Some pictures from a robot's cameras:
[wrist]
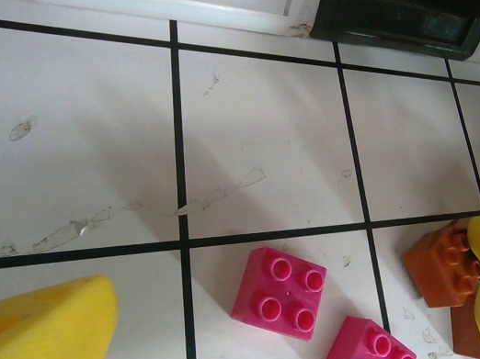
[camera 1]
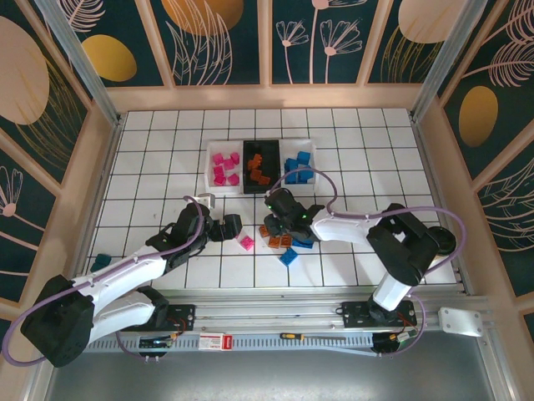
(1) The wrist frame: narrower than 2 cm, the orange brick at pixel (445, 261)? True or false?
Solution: false
